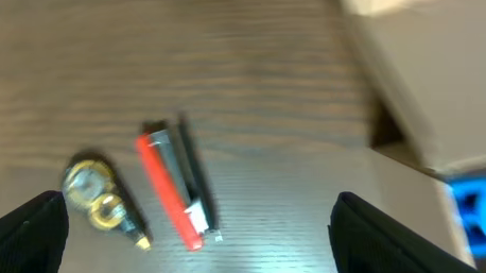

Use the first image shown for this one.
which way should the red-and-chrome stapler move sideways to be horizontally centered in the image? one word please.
right
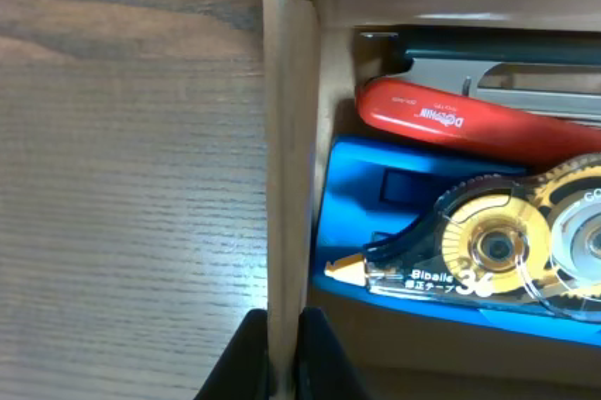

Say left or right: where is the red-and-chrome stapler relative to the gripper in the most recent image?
right
